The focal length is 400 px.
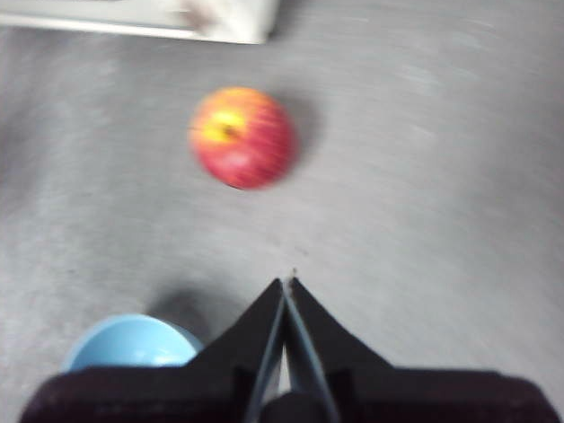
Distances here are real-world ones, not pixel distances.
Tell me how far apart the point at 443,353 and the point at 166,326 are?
0.19 m

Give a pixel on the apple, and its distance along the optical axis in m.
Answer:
(242, 136), 0.282 m

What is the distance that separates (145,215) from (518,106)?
1.029ft

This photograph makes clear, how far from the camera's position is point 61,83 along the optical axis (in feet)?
1.40

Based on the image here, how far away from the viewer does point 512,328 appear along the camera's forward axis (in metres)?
0.27

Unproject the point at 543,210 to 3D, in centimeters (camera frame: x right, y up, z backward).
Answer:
(17.8, 0.1, -27.4)

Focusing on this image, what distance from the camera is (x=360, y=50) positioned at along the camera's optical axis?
33.5 cm

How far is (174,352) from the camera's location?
1.088 ft

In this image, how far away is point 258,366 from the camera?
7.9 cm

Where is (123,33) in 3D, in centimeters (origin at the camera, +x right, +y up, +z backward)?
(-16.1, 18.1, -41.5)

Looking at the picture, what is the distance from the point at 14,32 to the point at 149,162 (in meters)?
0.25

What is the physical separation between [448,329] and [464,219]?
0.08 m

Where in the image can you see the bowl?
(130, 344)

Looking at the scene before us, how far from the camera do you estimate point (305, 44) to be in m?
0.35

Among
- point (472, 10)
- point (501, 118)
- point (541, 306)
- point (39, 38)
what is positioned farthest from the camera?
point (39, 38)

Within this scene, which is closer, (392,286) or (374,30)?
(392,286)

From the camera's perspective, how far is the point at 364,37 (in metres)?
0.34

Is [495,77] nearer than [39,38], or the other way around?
[495,77]

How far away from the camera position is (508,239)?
277mm
